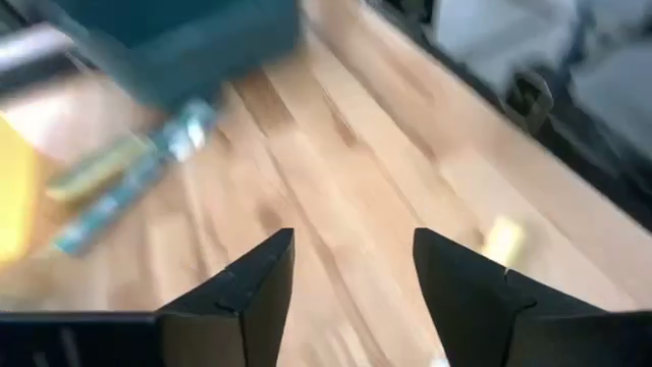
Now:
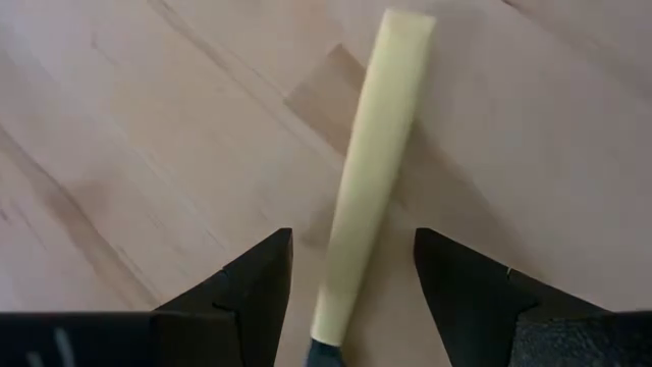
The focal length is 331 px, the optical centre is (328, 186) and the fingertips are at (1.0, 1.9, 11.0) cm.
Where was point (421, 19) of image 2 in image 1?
[516, 227]
